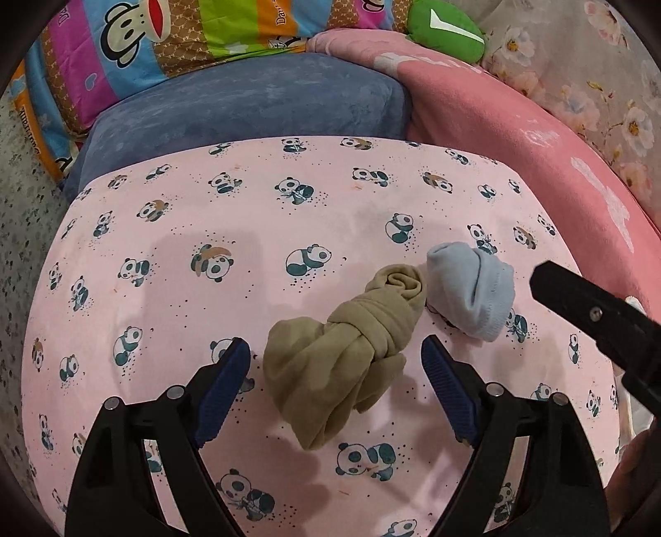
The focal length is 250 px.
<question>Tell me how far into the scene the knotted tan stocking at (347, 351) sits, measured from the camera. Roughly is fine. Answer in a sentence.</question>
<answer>It's roughly 0.11 metres from the lens.</answer>
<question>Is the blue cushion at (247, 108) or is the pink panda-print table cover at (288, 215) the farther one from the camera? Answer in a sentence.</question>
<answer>The more distant is the blue cushion.</answer>
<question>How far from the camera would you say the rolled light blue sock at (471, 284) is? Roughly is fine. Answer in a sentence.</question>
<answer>That's 0.13 metres.</answer>
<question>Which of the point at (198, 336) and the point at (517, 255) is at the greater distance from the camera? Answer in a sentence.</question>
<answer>That's the point at (517, 255).</answer>
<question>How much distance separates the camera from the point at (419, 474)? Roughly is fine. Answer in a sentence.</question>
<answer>It's 0.11 metres away.</answer>
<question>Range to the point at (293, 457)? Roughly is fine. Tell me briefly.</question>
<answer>0.11 metres, roughly.</answer>
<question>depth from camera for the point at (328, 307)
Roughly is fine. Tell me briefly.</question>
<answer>Depth: 0.16 metres.</answer>
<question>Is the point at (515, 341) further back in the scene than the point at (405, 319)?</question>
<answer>yes</answer>
